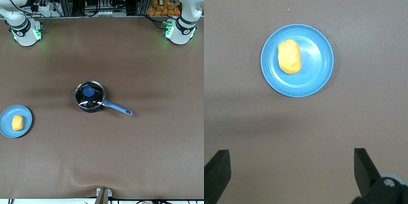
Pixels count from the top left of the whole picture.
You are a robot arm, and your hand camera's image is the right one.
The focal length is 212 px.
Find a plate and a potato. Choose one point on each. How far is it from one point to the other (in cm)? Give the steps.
Plate: at (318, 74), depth ≈ 58.3 cm
Potato: at (289, 56), depth ≈ 54.0 cm
Difference across the image ≈ 9.0 cm
Depth difference = 58.3 - 54.0 = 4.3 cm
Straight-line distance = √(difference across the image² + depth difference²) = √(9.0² + 4.3²) = 10.0 cm
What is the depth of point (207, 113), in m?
0.604
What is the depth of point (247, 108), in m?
0.602
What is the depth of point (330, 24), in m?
0.585
